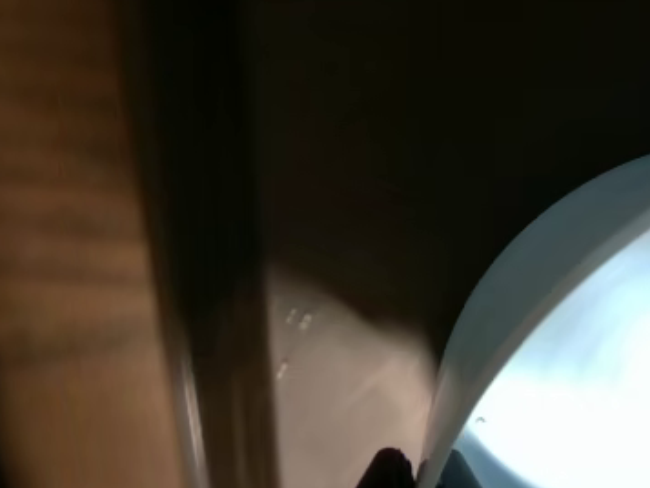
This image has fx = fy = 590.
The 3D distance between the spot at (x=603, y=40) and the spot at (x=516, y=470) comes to 3 in.
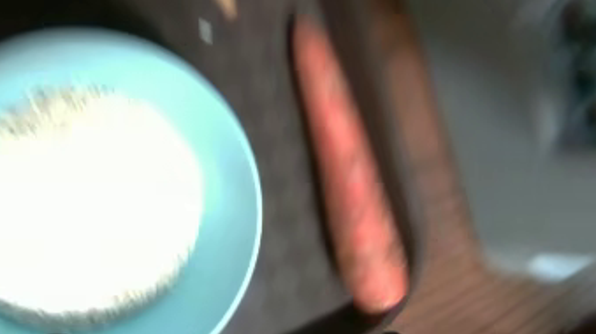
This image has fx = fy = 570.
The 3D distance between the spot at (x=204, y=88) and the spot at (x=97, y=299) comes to 4 in.
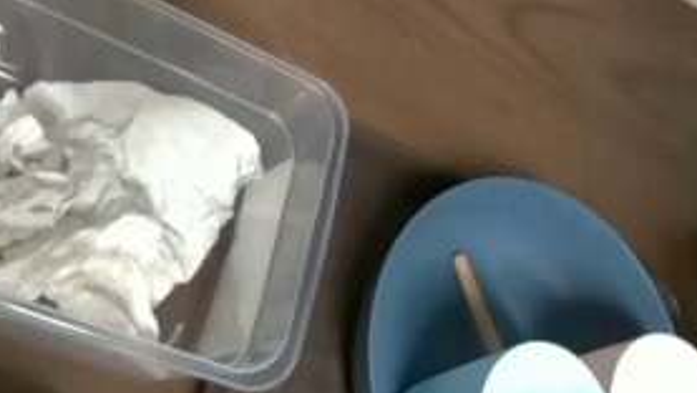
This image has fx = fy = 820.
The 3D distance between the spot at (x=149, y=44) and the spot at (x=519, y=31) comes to 12 in.
